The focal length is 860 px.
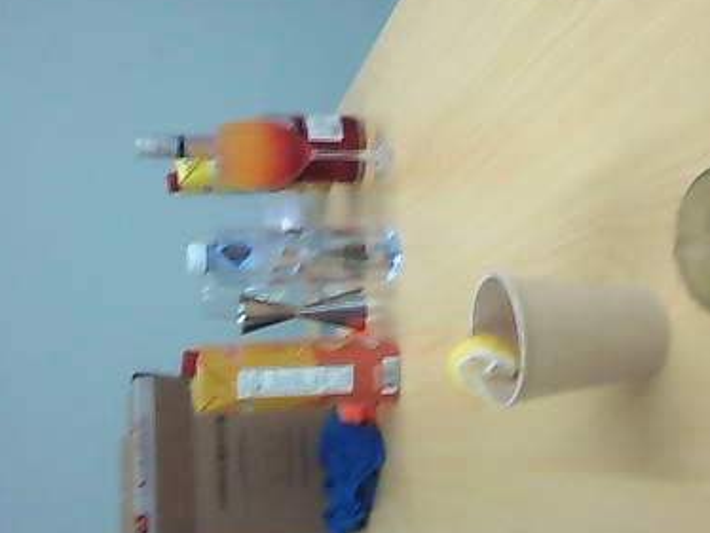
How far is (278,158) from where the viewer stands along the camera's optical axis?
986mm

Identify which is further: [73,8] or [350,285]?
[73,8]

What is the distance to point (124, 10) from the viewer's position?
2216mm

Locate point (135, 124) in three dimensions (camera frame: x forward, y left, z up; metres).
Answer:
(2.141, 0.542, 0.352)

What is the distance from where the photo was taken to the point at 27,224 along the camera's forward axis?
6.517 feet

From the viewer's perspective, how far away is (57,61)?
6.953 ft

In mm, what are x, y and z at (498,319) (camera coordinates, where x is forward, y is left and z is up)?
(515, -86, -32)

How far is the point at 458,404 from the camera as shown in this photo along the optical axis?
80.8 cm

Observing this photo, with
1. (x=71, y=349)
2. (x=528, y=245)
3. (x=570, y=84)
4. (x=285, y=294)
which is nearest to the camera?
(x=570, y=84)

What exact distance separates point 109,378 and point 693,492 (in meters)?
1.666

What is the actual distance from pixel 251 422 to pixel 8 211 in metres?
1.006

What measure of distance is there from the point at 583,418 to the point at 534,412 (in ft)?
0.254

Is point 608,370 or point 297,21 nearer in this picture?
point 608,370

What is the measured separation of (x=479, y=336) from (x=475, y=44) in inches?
13.27

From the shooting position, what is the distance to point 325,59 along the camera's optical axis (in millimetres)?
2374

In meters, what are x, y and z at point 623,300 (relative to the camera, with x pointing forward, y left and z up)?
(0.483, -0.150, -0.019)

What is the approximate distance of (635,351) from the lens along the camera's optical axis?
478 millimetres

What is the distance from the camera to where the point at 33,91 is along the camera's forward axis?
207.8 centimetres

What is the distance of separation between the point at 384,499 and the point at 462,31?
0.578m

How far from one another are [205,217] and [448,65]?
139.6 cm

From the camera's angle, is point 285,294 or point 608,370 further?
point 285,294

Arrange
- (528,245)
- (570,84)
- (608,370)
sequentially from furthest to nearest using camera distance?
(528,245)
(570,84)
(608,370)

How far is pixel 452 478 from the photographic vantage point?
2.712 feet
